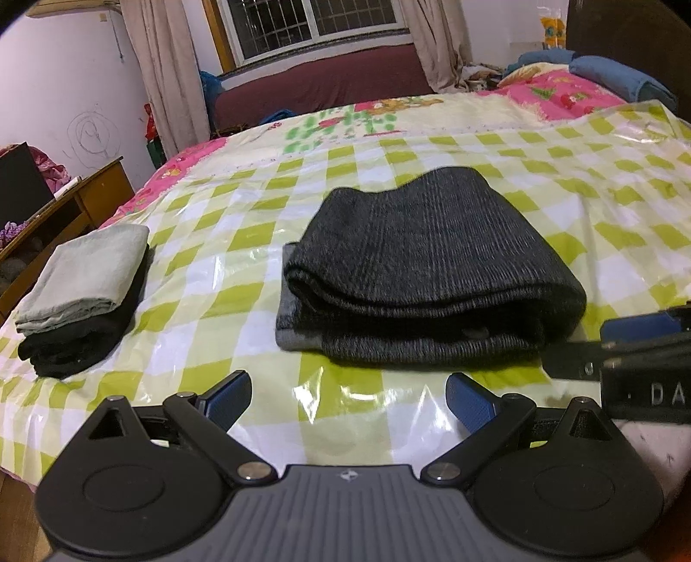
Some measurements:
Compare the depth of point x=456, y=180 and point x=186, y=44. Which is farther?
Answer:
point x=186, y=44
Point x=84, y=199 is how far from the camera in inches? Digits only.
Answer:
40.7
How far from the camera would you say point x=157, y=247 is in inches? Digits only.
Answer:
18.3
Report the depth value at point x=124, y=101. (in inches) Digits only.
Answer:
63.3
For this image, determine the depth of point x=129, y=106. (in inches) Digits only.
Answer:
65.9
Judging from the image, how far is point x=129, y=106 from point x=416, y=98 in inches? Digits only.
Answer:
83.4
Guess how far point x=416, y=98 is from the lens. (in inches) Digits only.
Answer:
40.5
